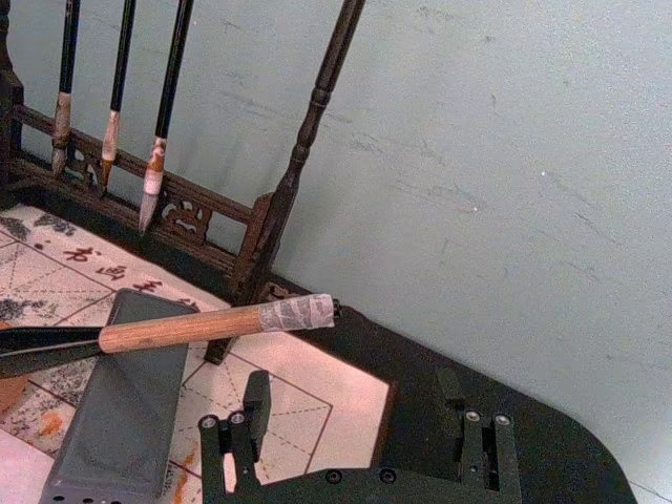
camera to point (x=375, y=442) distance pls
Answer in cm. Answer: 30.1 cm
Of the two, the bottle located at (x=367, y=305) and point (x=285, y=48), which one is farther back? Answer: no bottle in view
